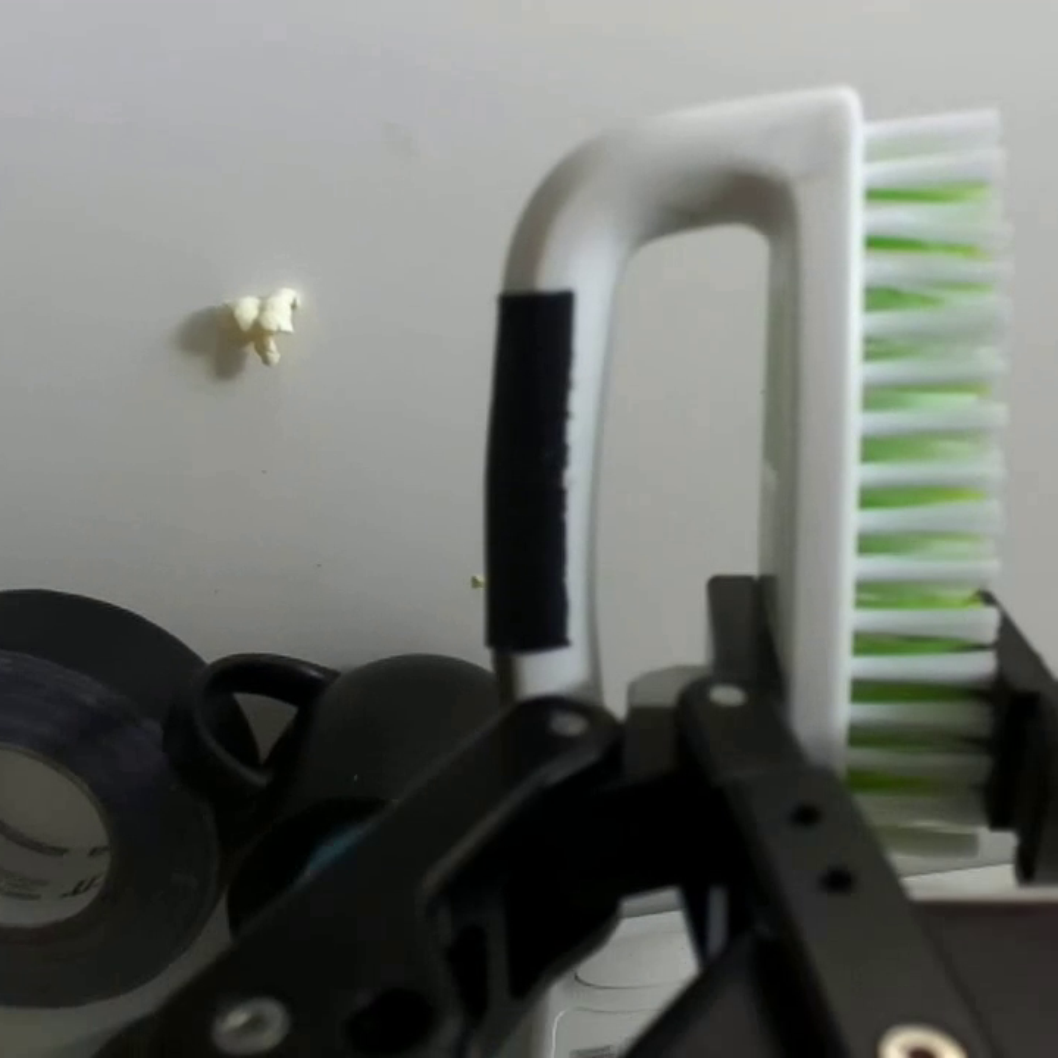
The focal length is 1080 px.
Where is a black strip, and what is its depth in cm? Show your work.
Pixel: (525, 494)
Edge pixels: (525, 649), (530, 294)
Size in the image = √((530 − 525)² + (649 − 294)²) = 355 px
Physical size ≈ 4.5 cm
Distance from the camera = focal length × physical size / size in the image = 1080 × 4.5 / 355 = 13.7 cm
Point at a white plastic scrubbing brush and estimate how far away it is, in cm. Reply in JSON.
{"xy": [864, 196], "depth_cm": 13.2}
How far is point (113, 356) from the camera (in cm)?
37.2
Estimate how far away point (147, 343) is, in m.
0.370
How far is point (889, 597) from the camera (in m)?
0.139
